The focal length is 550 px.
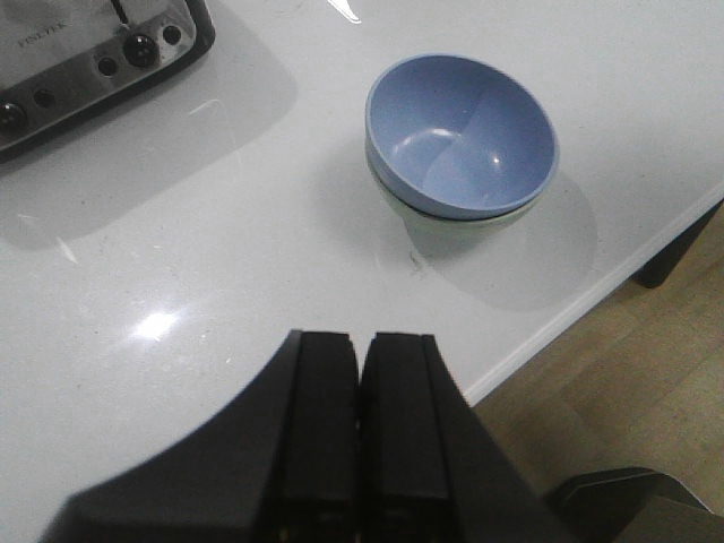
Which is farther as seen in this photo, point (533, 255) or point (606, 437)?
point (606, 437)

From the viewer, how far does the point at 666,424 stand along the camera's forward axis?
3.537 ft

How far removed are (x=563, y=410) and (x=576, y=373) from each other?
0.268 feet

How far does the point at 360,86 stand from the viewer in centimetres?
50.7

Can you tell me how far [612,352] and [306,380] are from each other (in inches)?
47.16

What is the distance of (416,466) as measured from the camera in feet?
0.247

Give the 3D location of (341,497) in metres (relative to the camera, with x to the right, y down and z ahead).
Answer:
(-0.003, 0.032, 0.071)

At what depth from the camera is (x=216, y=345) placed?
1.268 ft

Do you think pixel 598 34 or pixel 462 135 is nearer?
pixel 462 135

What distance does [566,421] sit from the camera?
3.581ft

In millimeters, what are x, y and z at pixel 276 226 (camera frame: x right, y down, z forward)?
(-68, -15, 434)

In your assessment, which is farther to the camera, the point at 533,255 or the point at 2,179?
the point at 2,179

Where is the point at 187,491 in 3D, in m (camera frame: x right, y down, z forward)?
(-0.020, 0.028, 0.065)

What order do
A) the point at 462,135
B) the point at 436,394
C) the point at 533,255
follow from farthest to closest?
the point at 462,135, the point at 533,255, the point at 436,394

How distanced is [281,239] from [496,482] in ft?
1.202

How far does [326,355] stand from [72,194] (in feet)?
1.409

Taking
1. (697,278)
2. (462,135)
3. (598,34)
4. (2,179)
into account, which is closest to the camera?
(462,135)

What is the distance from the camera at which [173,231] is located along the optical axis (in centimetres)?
43.6

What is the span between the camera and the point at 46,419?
367 millimetres

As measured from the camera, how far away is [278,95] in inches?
19.93

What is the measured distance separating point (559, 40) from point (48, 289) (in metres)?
0.487

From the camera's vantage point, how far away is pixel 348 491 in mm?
72

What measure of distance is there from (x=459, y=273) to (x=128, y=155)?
0.977 ft
